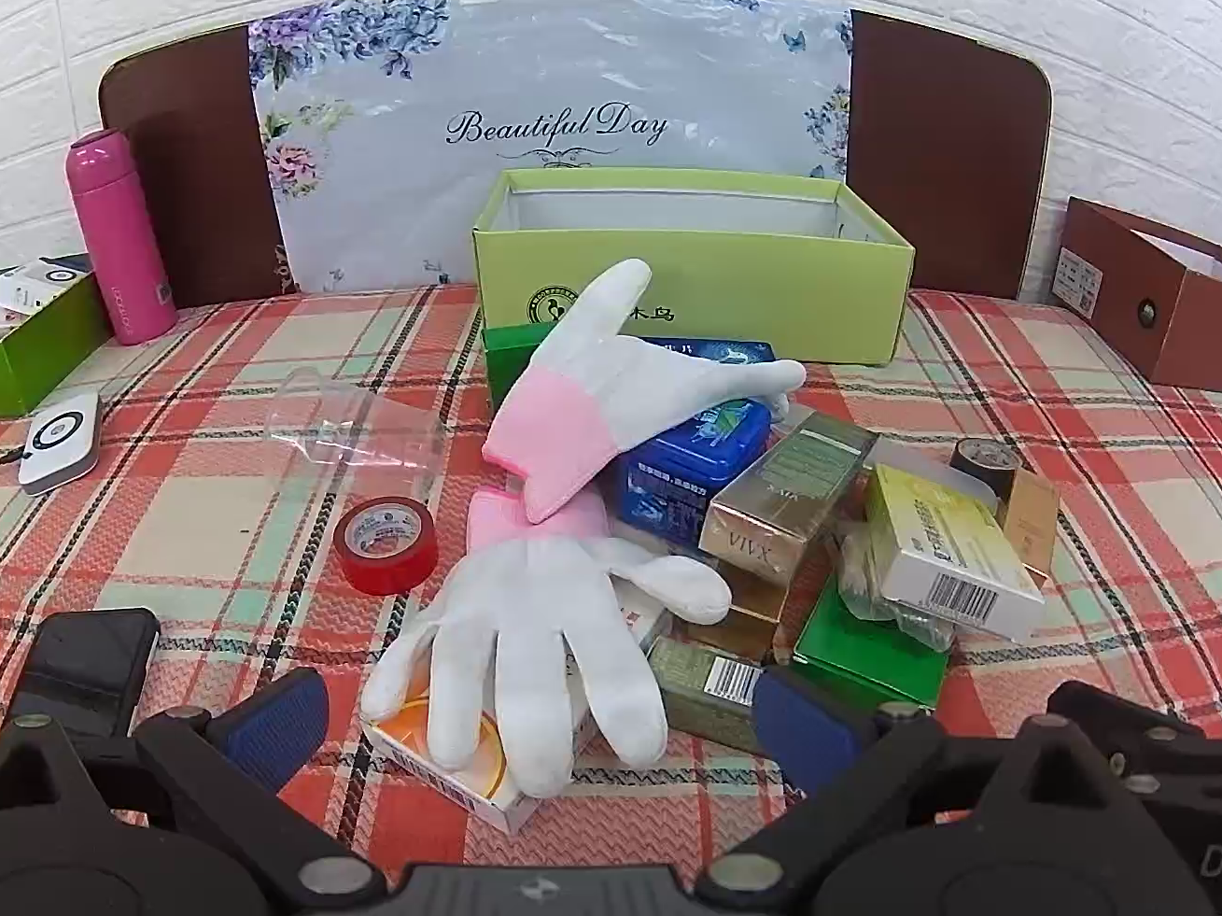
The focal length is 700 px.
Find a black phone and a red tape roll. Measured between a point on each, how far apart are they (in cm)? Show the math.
Black phone: at (89, 657), depth ≈ 26.3 cm
Red tape roll: at (385, 540), depth ≈ 30.5 cm
Gap across the image ≈ 14.6 cm
Depth gap = 30.5 − 26.3 = 4.2 cm
Total distance = √(gap across the image² + depth gap²) = √(14.6² + 4.2²) = 15.2 cm
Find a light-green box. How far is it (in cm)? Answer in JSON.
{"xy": [789, 261], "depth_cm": 38.4}
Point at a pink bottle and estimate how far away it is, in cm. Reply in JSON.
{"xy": [99, 164], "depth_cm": 43.5}
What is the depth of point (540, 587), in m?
0.266
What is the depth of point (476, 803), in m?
0.207
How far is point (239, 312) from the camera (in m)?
0.548
